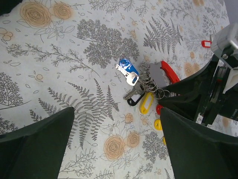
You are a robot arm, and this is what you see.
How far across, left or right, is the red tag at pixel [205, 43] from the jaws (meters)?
0.279 to the right

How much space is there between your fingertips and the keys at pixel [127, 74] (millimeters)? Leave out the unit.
140

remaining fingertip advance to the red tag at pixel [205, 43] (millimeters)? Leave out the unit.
327

